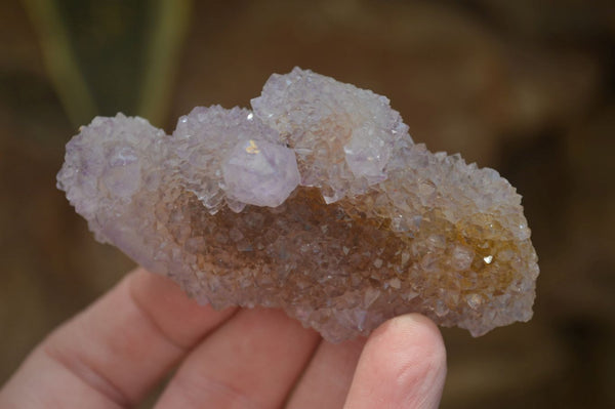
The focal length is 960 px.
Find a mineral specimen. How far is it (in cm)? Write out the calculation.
Location: (308, 212)
Endpoints: (66, 159), (533, 257)
Apparent span = sqrt((533 - 66)^2 + (257 - 159)^2) = 477 px
Physical span: about 9.4 cm
Distance = focal length * physical span / apparent span = 960 * 9.4 / 477 = 18.9 cm
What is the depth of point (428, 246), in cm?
18.8
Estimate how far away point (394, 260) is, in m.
0.190
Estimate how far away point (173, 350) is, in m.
0.218
